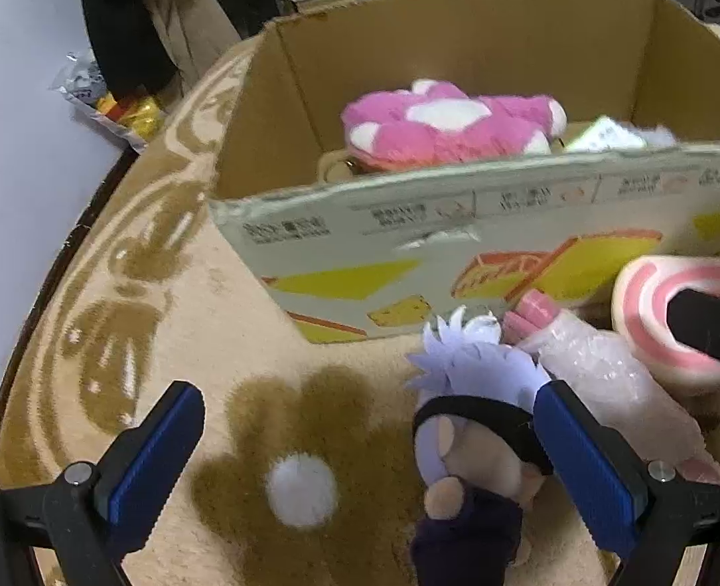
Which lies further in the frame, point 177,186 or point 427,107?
point 177,186

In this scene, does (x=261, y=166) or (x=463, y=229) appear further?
(x=261, y=166)

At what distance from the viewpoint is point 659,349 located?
0.13 metres

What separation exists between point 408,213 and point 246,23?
3.832 feet

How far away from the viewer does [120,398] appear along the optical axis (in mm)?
220

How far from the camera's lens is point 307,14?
0.18 m

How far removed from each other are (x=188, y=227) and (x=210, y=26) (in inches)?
36.62

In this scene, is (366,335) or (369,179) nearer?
(369,179)

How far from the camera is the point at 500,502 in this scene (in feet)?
0.37

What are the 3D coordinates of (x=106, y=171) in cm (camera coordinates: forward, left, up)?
(106.5, 79.8, 36.6)

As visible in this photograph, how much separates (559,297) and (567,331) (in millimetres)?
42

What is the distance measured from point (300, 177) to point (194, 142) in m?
0.21

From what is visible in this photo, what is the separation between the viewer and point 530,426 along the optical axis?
12.0cm

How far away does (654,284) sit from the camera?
0.14 metres

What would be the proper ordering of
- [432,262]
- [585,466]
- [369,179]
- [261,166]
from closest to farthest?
[585,466] < [369,179] < [432,262] < [261,166]

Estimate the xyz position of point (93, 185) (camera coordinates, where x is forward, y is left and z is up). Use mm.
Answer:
(1023, 812, 314)

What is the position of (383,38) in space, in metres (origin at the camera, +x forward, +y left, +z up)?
(0.198, -0.012, 0.143)

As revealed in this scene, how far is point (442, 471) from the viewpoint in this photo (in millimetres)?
118

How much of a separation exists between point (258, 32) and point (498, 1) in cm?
109.1

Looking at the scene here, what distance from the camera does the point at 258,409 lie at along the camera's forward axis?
0.19 metres

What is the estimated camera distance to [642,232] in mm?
130

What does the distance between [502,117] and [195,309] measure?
20.1cm

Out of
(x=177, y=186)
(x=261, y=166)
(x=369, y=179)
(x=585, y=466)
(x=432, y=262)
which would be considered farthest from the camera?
(x=177, y=186)
